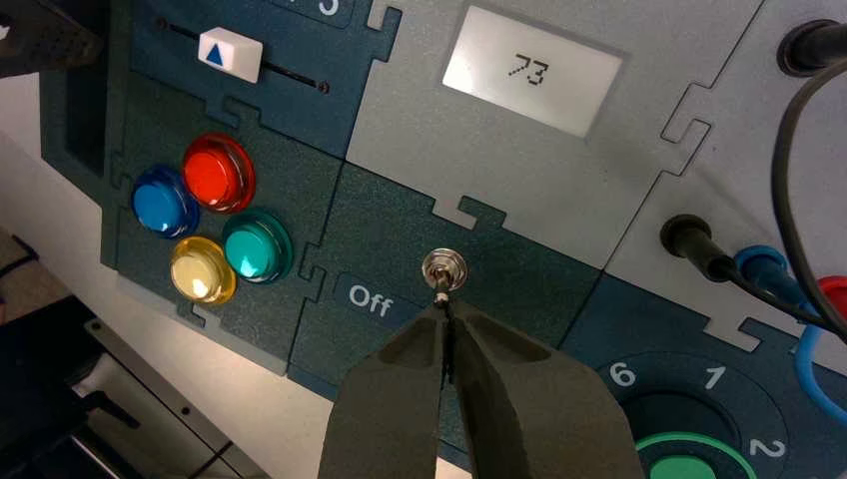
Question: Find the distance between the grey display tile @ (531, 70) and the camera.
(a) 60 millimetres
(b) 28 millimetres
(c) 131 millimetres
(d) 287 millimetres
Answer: c

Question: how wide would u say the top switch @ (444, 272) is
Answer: 16 millimetres

